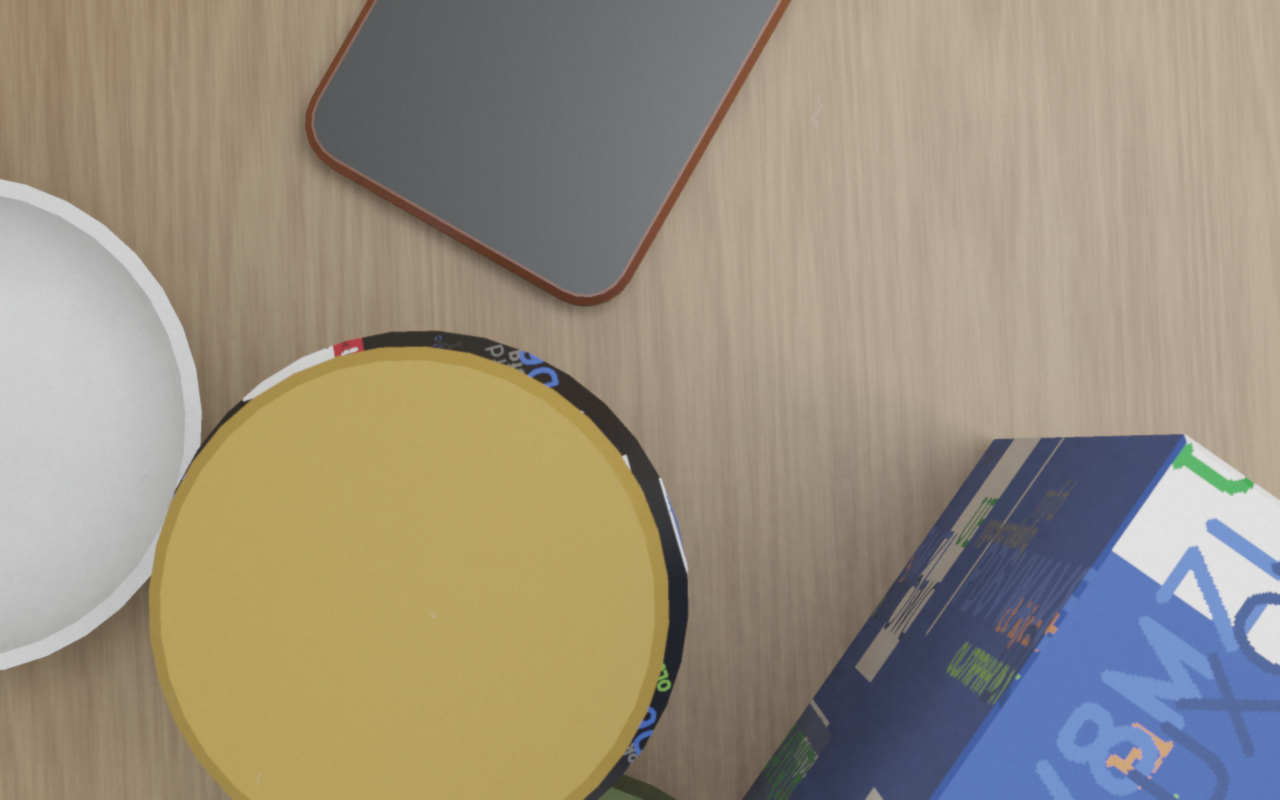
Query: Distance of pixel (525, 256) from the lens? Answer in mm.
Result: 463
Query: Is the jar at (418, 581) more distant from the camera than 700 mm?
Result: No
Query: Is pixel (182, 401) further away from the camera than pixel (372, 742)?
Result: Yes
